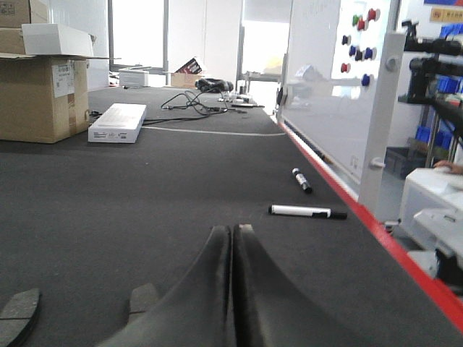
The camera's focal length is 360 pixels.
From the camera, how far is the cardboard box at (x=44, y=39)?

approx. 0.925m

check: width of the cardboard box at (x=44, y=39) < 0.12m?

yes

